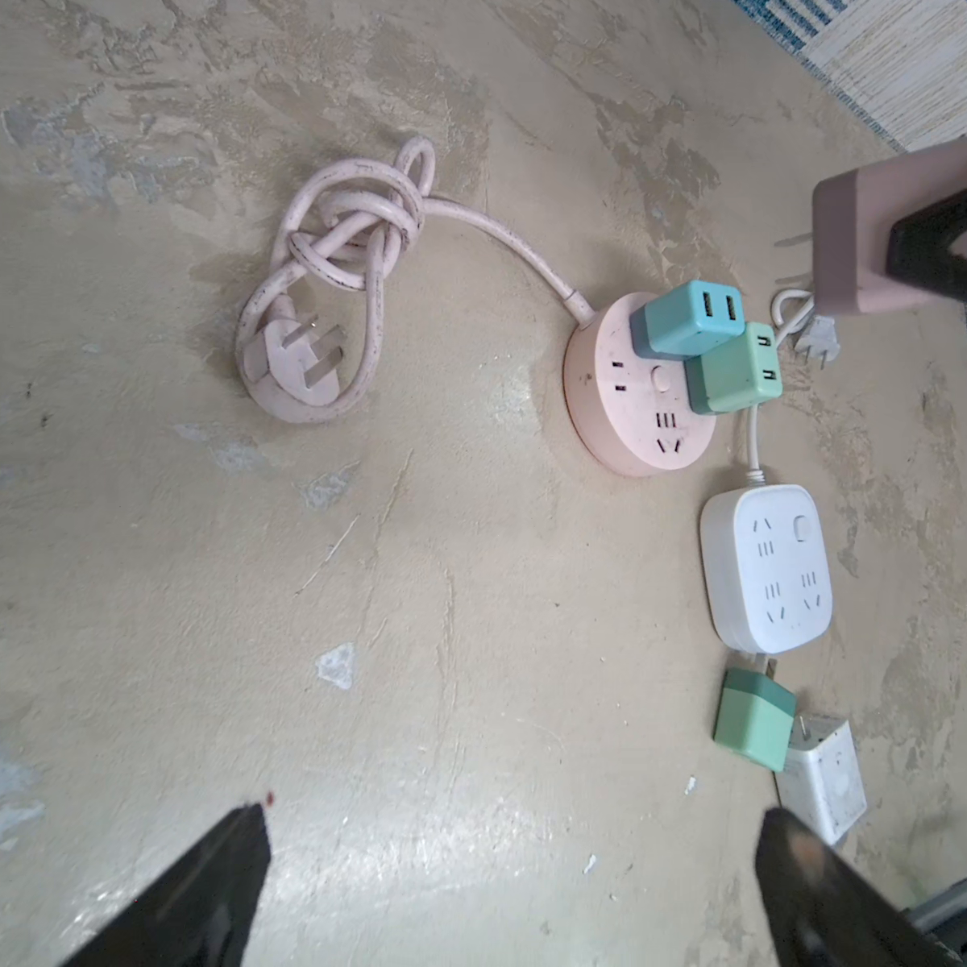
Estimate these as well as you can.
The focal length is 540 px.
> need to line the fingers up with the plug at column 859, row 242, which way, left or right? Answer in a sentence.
To grasp the plug at column 859, row 242, the jaws have to slide right.
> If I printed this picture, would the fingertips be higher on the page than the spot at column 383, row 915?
Yes.
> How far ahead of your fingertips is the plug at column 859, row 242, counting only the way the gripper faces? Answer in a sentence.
Only counting the approach direction, the plug at column 859, row 242 is forward of the fingertip plane by 11.6 centimetres.
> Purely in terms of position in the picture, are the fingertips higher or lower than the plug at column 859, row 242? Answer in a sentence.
The fingertips are lower in the picture.
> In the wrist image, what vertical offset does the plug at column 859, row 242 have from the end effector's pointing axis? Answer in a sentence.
In the wrist view, the vertical jog that puts the tool tip in line with the plug at column 859, row 242 is 7.1 centimetres up.
